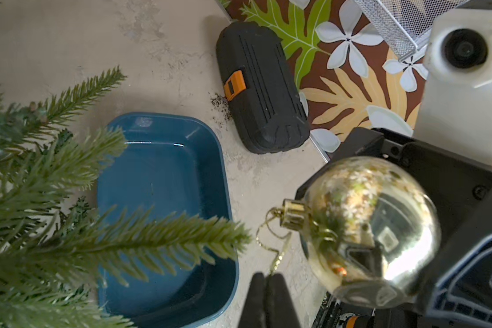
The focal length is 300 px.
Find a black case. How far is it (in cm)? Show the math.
Pixel: (267, 110)
Edge pixels: (237, 21), (281, 151)
Span in pixels = √((281 - 237)² + (151 - 21)²) = 137 px
True span ≈ 25.3 cm
Distance = focal length · true span / span in pixels = 300 · 25.3 / 137 = 55.4 cm
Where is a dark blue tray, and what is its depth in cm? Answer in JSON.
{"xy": [166, 175], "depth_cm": 44.6}
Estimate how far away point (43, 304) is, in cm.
11.6
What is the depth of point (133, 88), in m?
0.47
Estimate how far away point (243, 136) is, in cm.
54.8
